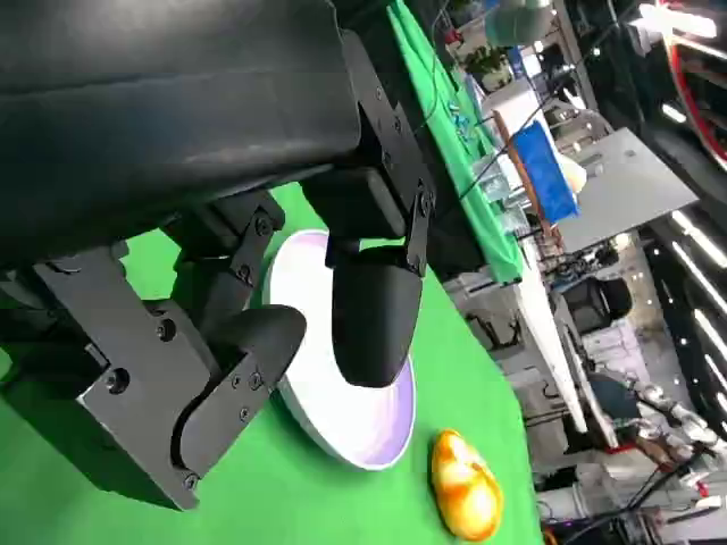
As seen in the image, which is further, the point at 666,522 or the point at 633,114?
the point at 633,114

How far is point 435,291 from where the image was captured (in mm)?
701

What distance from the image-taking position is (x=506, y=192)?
1004mm

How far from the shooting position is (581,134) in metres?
4.95

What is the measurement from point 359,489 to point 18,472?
0.744 ft

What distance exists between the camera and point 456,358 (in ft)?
2.13

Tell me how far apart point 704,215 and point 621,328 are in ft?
5.95

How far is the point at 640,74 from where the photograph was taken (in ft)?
17.53

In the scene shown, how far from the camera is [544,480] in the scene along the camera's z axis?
110.50 inches

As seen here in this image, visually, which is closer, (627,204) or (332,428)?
(332,428)

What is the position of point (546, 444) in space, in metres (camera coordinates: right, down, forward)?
(1.270, 1.227, 3.189)

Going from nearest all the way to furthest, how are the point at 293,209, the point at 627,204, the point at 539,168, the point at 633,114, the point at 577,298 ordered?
1. the point at 293,209
2. the point at 539,168
3. the point at 627,204
4. the point at 577,298
5. the point at 633,114

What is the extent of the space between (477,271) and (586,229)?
1.639 feet

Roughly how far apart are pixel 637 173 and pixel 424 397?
1274 millimetres

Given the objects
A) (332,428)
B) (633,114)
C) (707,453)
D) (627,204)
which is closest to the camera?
(332,428)

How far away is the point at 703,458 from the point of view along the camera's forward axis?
2.23m

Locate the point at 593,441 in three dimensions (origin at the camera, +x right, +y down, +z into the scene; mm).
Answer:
(1385, 1038, 2746)

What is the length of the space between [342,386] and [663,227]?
218.07 inches

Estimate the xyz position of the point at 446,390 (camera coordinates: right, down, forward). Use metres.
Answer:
(0.098, 0.148, 0.568)

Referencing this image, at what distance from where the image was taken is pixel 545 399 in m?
3.11

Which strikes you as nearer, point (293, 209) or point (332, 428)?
point (332, 428)

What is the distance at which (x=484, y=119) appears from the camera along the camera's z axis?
52.85 inches

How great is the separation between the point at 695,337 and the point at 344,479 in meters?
5.40
